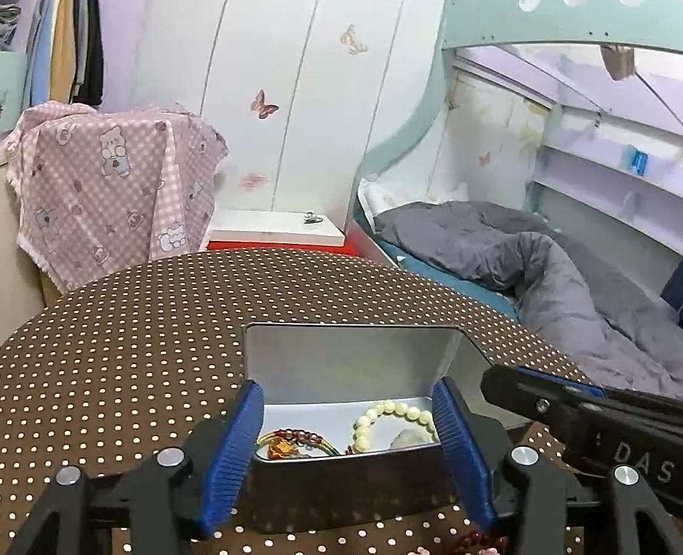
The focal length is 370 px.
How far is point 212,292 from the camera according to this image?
34.5 cm

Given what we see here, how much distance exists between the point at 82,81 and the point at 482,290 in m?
1.614

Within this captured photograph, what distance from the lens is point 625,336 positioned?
0.905m

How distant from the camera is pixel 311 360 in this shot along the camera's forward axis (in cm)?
21.6

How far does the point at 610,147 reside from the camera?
4.762 feet

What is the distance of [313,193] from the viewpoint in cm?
171.4

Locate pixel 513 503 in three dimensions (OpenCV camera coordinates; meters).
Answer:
(0.035, 0.046, 0.058)

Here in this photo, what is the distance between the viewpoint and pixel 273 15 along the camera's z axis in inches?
50.03

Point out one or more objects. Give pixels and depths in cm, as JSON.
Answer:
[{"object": "metal tin", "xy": [346, 354], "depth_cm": 22.1}]

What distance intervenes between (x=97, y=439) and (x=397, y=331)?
0.651 ft

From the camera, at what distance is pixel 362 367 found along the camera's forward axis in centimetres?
22.9

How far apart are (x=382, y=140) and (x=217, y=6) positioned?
100.4 cm

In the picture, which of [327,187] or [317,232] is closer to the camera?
[317,232]

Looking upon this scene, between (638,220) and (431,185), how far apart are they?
1100mm

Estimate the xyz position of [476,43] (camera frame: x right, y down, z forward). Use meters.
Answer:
(0.560, -0.991, 1.243)

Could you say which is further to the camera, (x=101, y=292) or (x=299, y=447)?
(x=101, y=292)

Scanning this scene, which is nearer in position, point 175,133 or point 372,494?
point 372,494

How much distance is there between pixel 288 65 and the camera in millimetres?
1403
